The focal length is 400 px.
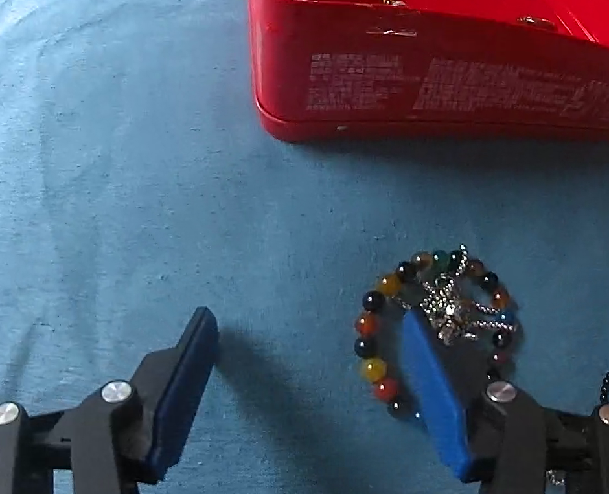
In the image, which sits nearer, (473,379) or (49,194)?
(473,379)

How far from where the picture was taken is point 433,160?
0.165m

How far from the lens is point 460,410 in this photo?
0.074 m

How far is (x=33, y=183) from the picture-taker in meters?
0.144

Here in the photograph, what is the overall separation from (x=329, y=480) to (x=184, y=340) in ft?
0.220

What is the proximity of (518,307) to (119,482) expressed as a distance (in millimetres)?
148

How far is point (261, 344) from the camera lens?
5.12 inches

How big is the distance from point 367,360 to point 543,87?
135mm

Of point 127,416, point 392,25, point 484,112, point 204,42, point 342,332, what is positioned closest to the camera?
point 127,416

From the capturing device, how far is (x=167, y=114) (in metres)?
0.163

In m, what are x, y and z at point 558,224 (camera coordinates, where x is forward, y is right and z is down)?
(0.159, 0.119, -0.009)

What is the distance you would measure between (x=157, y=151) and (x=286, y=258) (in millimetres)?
71

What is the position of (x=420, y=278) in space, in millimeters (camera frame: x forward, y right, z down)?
(141, 42, 12)

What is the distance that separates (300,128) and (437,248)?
0.238ft

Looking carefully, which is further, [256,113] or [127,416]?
[256,113]

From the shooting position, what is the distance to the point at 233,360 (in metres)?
0.127

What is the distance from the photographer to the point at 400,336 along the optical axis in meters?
0.134

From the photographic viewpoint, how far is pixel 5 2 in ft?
0.665

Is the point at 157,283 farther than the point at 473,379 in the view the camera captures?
Yes

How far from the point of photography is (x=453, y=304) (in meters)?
0.137

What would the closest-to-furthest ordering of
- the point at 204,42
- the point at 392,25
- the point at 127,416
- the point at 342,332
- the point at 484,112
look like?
the point at 127,416, the point at 392,25, the point at 342,332, the point at 484,112, the point at 204,42

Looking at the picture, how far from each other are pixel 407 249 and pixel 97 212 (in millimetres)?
122

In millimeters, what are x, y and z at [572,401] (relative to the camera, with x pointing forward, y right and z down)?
(128, 110, 66)
